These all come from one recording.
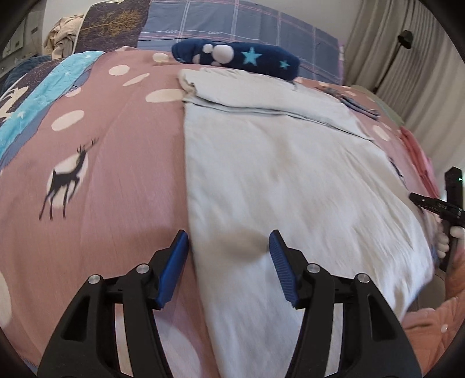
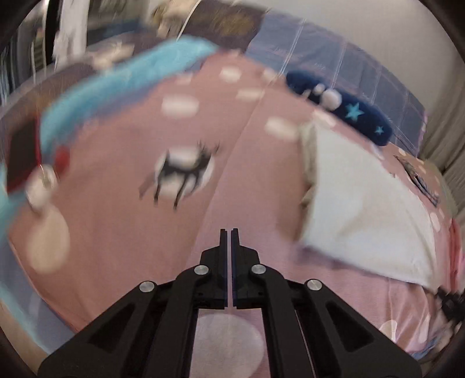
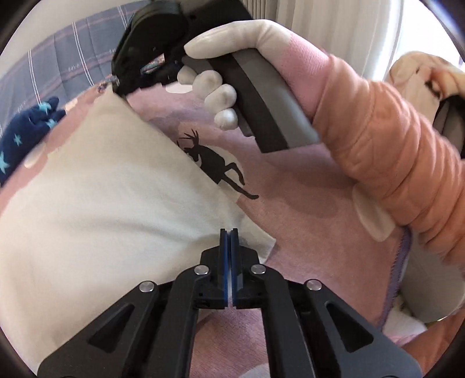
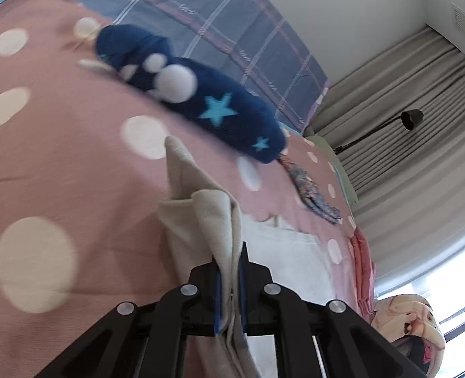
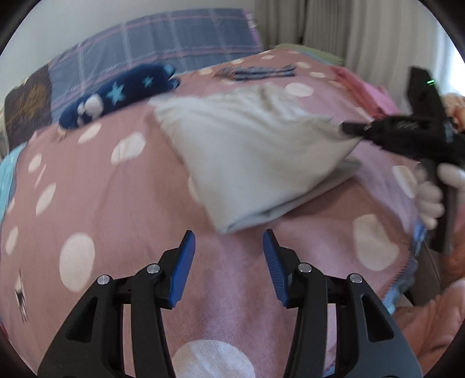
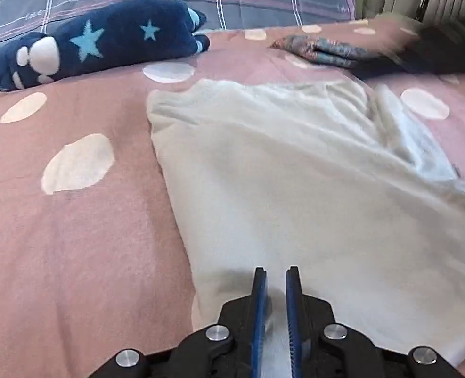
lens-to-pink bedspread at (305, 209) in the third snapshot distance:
14.3cm.
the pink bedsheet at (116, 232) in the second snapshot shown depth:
12.6cm.
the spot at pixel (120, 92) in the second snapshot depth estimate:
25.9cm.
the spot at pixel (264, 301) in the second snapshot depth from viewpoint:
6.1cm.
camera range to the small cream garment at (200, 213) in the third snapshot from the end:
11.5cm.
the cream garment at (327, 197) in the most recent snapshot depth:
17.1cm.
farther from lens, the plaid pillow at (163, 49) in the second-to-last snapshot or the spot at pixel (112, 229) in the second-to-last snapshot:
The plaid pillow at (163, 49) in the second-to-last snapshot.
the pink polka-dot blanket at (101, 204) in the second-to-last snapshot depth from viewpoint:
18.0cm.
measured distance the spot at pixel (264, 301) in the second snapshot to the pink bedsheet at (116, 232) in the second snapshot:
12.8cm.
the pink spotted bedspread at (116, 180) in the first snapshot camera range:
13.1cm.
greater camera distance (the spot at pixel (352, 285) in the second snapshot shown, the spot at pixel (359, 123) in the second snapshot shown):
The spot at pixel (359, 123) in the second snapshot shown.
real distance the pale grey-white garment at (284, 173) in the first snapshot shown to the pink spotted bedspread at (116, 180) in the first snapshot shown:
15.8cm.
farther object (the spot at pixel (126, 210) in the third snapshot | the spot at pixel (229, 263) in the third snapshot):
The spot at pixel (126, 210) in the third snapshot.
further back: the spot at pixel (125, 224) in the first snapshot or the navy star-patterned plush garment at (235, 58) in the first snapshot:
The navy star-patterned plush garment at (235, 58) in the first snapshot.
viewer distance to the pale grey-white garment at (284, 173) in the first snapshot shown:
17.2cm.
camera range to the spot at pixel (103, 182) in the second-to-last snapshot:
20.3cm.
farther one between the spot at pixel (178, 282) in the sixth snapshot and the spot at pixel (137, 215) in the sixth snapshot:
The spot at pixel (137, 215) in the sixth snapshot.
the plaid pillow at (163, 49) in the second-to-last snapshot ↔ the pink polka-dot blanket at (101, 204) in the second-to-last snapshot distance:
102.5cm.
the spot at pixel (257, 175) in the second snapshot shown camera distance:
19.2cm.
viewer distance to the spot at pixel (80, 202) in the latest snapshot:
17.5cm.
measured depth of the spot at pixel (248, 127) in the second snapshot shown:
25.0cm.
